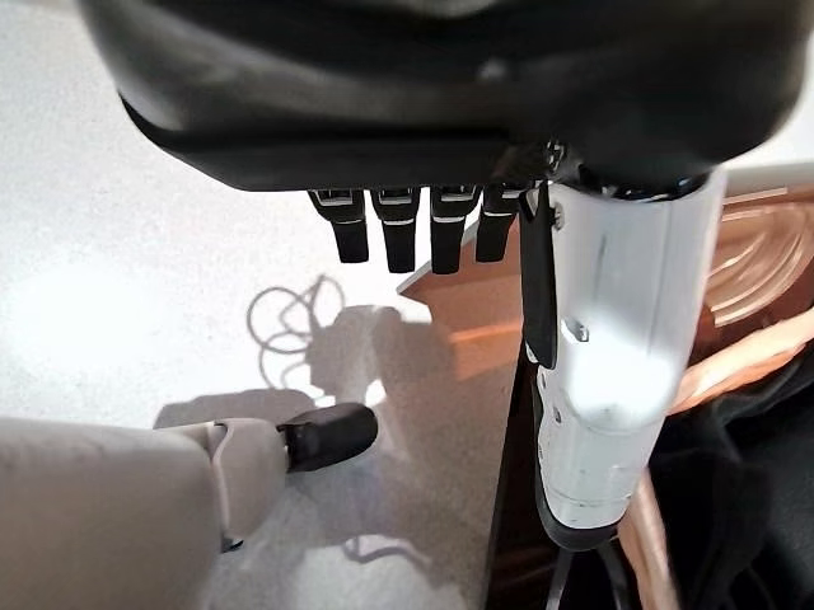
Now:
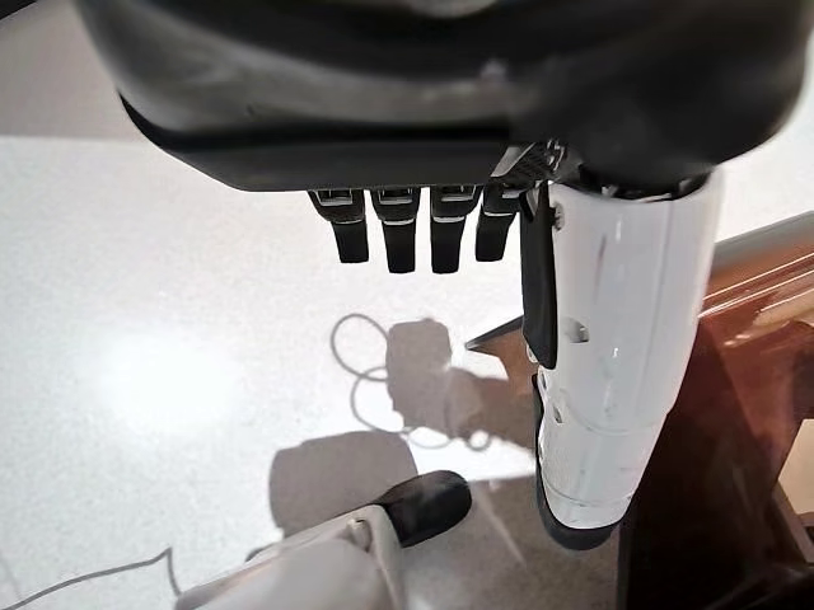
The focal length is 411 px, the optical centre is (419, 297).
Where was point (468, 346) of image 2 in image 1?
[398, 290]
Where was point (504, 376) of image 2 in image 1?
[428, 322]
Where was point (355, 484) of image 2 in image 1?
[263, 406]
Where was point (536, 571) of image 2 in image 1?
[427, 505]
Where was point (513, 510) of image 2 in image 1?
[416, 448]
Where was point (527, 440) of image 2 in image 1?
[440, 386]
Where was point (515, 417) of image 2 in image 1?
[434, 365]
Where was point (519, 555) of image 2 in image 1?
[413, 490]
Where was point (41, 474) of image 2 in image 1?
out of view
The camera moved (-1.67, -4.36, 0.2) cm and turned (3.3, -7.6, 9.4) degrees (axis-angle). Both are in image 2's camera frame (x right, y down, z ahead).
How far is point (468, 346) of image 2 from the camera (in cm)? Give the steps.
Match in image 1: (398, 290)
Lens distortion: small
Corrected for the turn = (398, 290) rotated by (-3.3, 7.6, -9.4) degrees = (453, 313)
Shift in y = 313 - 346 = -33 px
Pixels from centre = 313 - 297 = 16 px
Depth = (focal length × move down - pixels from centre × move ahead) / shift = (411 × (-4.36) - 16 × 0.2) / (-33) = (-1791.96 - 3.2) / (-33) = -1795.16 / (-33) = 54.4 cm
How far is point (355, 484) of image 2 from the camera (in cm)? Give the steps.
Match in image 1: (263, 406)
Lens distortion: small
Corrected for the turn = (263, 406) rotated by (-3.3, 7.6, -9.4) degrees = (341, 446)
Shift in y = 446 - 484 = -38 px
Pixels from centre = 446 - 297 = 149 px
Depth = (focal length × move down - pixels from centre × move ahead) / shift = (411 × (-4.36) - 149 × 0.2) / (-38) = (-1791.96 - 29.8) / (-38) = -1821.76 / (-38) = 47.9 cm
